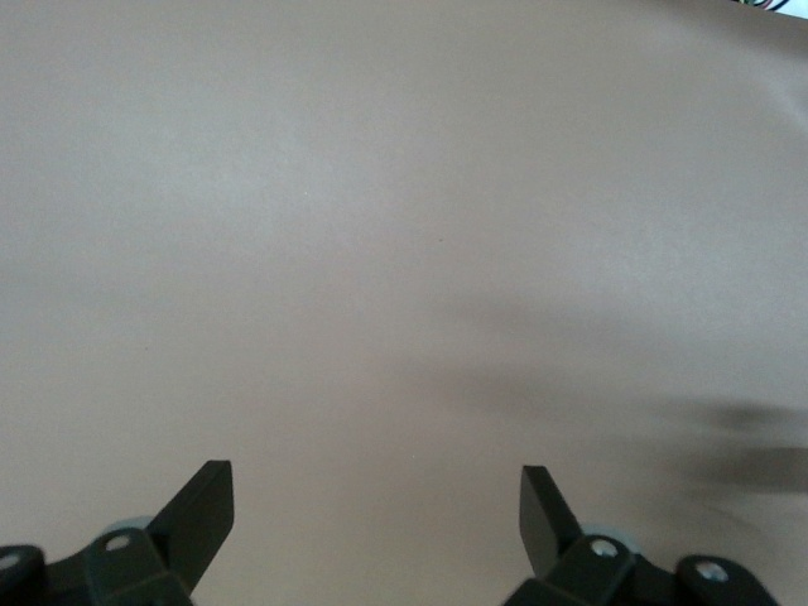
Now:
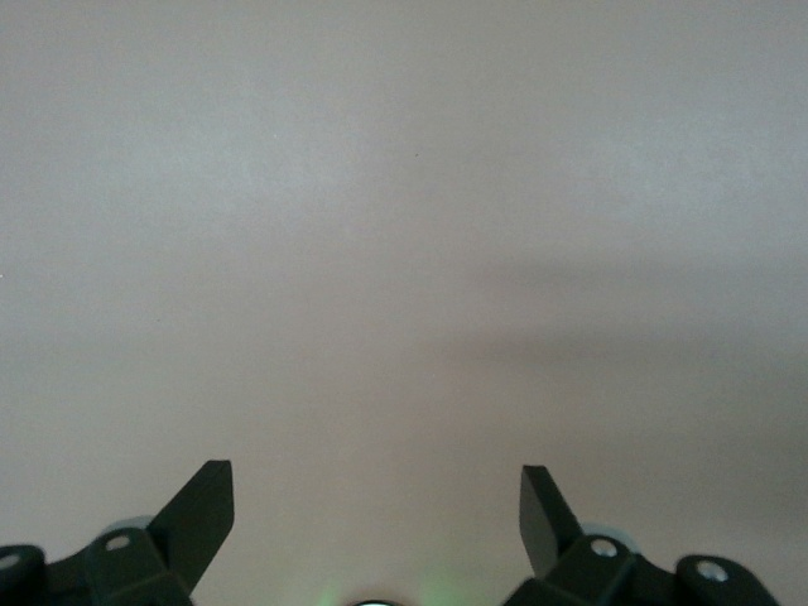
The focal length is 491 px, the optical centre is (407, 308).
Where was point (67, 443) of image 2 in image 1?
[18, 458]
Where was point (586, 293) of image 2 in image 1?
[580, 402]
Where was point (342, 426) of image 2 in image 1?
[313, 490]
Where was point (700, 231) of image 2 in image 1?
[697, 363]
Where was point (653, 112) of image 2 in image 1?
[673, 243]
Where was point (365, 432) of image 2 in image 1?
[335, 501]
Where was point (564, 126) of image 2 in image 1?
[588, 240]
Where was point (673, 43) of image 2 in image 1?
[702, 184]
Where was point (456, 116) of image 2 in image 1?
[486, 209]
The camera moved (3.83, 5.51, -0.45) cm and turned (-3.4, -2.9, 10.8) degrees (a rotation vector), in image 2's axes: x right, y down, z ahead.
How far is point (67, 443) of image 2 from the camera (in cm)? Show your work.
Match in image 1: (18, 458)
Lens distortion: small
With the camera's turn undone = (18, 458) rotated by (3.4, 2.9, -10.8) degrees = (94, 486)
Parallax in y = 486 - 443 = 43 px
Pixels from centre = 486 - 308 = 178 px
Depth = (focal length × move down - pixels from centre × move ahead) / parallax = (491 × 5.51 - 178 × (-0.45)) / 43 = (2705.41 - (-80.1)) / 43 = 2785.51 / 43 = 64.8 cm
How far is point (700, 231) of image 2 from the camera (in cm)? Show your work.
Match in image 1: (697, 363)
Lens distortion: small
With the camera's turn undone = (697, 363) rotated by (3.4, 2.9, -10.8) degrees = (734, 276)
Parallax in y = 276 - 231 = 45 px
Pixels from centre = 276 - 308 = -32 px
Depth = (focal length × move down - pixels from centre × move ahead) / parallax = (491 × 5.51 - (-32) × (-0.45)) / 45 = (2705.41 - 14.4) / 45 = 2691.01 / 45 = 59.8 cm
